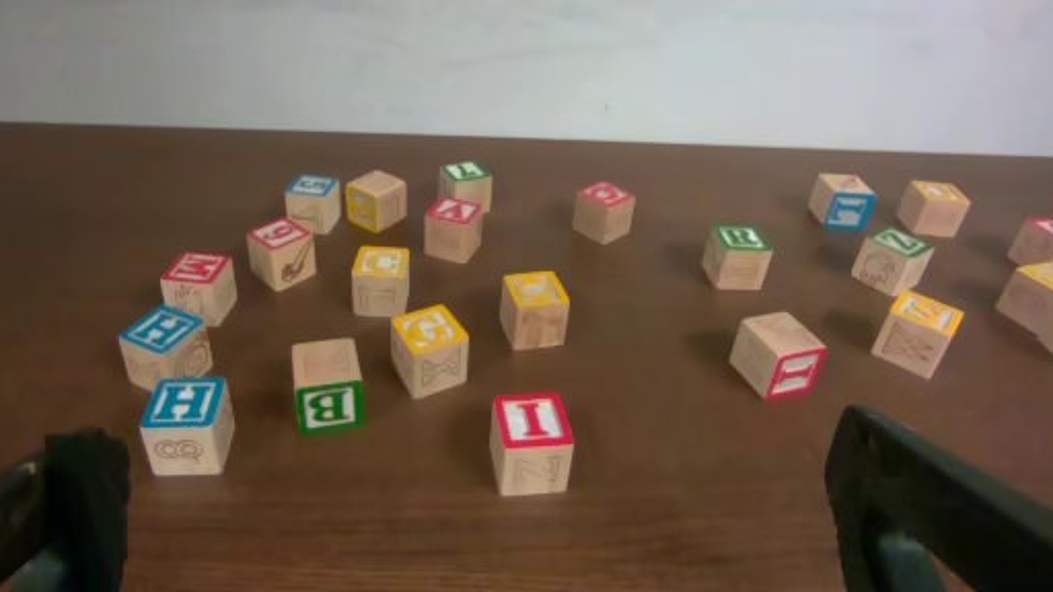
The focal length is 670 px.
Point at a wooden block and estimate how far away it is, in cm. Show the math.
Pixel: (535, 303)
Endpoints: (534, 272), (534, 348)
Size in pixels = 348 - 272 = 76 px
Real size ≈ 4.2 cm
Depth = focal length × real size / size in pixels = 670 × 4.2 / 76 = 37.0 cm
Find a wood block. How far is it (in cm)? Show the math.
Pixel: (778, 354)
Endpoints: (740, 324), (812, 386)
Size in pixels = √((812 - 740)² + (386 - 324)²) = 95 px
Real size ≈ 4.8 cm
Depth = focal length × real size / size in pixels = 670 × 4.8 / 95 = 33.9 cm
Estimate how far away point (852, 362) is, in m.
0.373
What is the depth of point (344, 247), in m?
0.454
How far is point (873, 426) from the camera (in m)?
0.084
